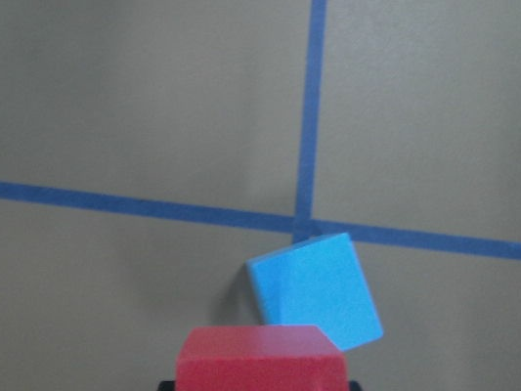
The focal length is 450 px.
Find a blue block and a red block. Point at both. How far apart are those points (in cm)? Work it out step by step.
Blue block: at (310, 282), depth ≈ 21.9 cm
Red block: at (221, 357), depth ≈ 13.9 cm
Offset across the image ≈ 4.2 cm
Depth offset = 21.9 − 13.9 = 8.0 cm
Total distance = √(offset across the image² + depth offset²) = √(4.2² + 8.0²) = 9.0 cm
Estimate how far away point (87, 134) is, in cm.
27.3
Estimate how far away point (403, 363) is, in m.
0.250
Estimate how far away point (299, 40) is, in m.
0.285
